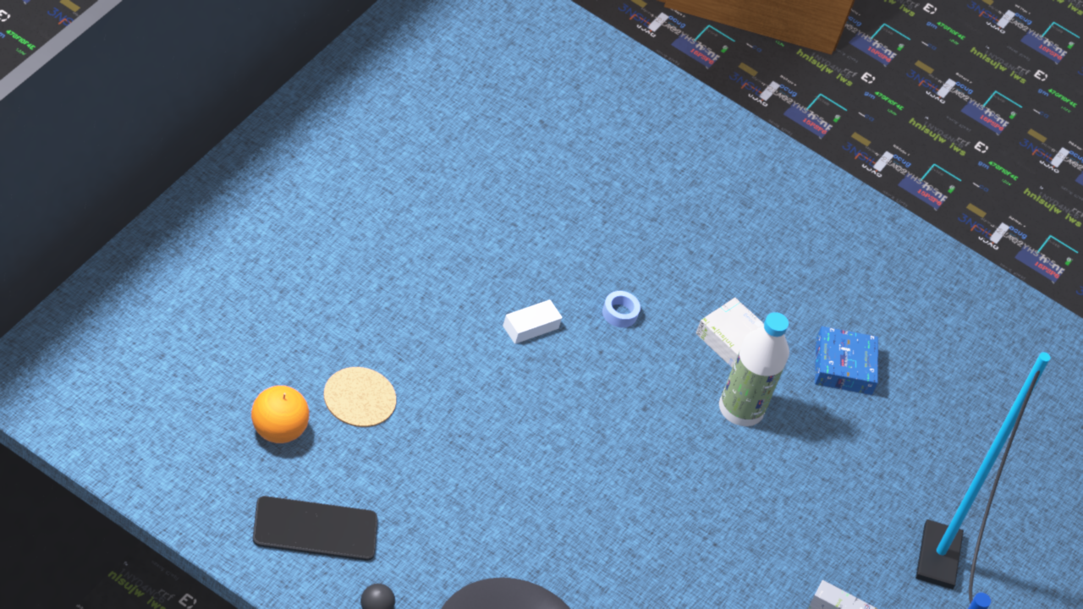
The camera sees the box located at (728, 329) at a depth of 401 cm.
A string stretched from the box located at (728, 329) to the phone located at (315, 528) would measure 66 cm.
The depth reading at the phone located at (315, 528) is 371 cm.
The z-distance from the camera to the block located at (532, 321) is 396 cm.
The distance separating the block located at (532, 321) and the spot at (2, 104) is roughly 85 cm.
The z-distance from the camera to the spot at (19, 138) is 351 cm.
